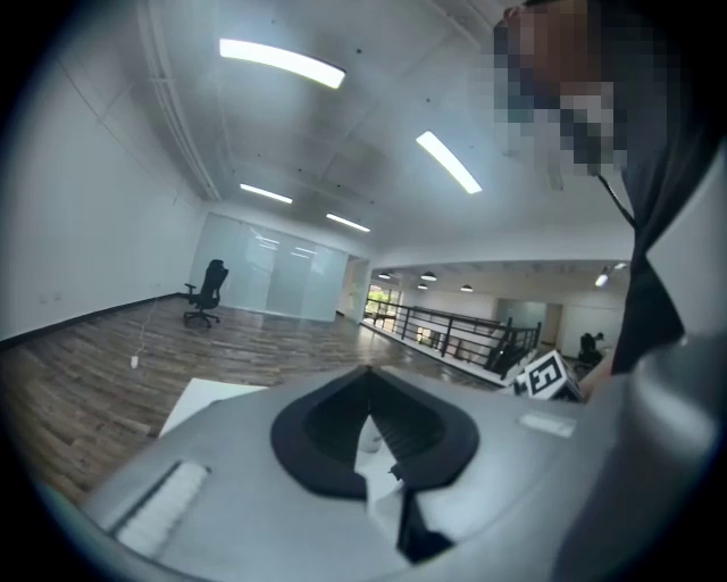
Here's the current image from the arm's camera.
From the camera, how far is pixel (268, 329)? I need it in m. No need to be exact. 2.95 m or so.
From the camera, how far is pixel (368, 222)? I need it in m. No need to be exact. 5.02 m or so.
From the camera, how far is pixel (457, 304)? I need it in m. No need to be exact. 4.76 m or so.
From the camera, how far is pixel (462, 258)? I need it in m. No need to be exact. 3.04 m or so.
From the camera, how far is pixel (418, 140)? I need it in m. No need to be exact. 1.37 m or so.
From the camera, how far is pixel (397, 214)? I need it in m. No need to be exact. 4.54 m or so.
